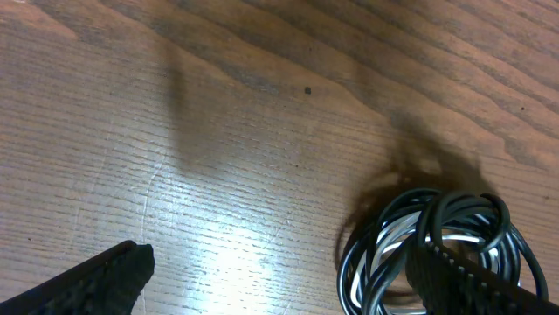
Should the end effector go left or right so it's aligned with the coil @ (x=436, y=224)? For the coil @ (x=436, y=224), it's right.
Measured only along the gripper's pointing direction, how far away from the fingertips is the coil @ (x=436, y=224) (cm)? That'd be 3.5 cm.
